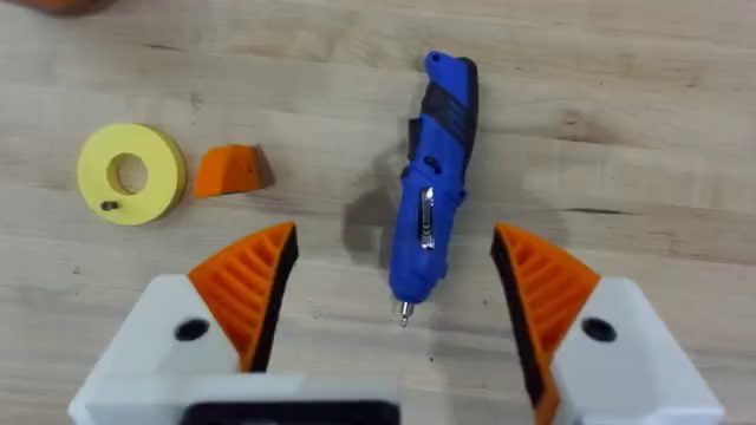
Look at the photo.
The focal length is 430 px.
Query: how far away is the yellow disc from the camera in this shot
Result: From the look of it, the yellow disc is 15.4 inches from the camera.
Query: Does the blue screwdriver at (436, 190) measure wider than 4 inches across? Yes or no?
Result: No
